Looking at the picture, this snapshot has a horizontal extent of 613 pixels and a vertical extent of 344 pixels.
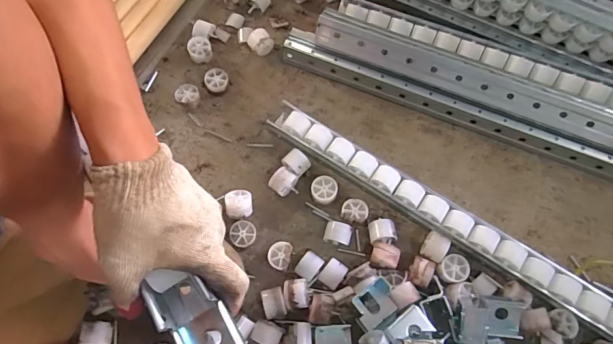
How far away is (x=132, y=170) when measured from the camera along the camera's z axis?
0.28 m

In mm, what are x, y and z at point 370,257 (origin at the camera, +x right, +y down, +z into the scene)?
(84, 113, 544)

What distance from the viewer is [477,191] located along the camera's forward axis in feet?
1.90

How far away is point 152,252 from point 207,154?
31.0cm

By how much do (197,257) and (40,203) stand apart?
146mm

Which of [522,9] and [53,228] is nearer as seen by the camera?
[53,228]

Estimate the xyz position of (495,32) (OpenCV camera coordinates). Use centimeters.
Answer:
(29.0, -21.4, 62.9)

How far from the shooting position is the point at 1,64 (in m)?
0.21

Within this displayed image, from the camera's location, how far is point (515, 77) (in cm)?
56.7

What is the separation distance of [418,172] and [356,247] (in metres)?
0.14

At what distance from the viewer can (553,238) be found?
0.56 metres

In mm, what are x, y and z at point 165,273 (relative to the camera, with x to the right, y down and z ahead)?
(-108, 78, 314)

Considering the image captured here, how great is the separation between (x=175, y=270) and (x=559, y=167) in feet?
1.81

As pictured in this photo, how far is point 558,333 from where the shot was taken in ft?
1.62

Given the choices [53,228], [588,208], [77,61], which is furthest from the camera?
[588,208]

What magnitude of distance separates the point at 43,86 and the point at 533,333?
57.1 cm

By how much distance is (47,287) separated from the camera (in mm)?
508

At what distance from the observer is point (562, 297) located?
19.47 inches

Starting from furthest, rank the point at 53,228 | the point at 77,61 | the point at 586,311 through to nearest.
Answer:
the point at 586,311 > the point at 53,228 > the point at 77,61

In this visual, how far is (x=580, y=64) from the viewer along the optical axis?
0.61 metres

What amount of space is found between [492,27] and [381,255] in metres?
0.40

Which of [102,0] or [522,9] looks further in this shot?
[522,9]

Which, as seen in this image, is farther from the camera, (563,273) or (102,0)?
(563,273)
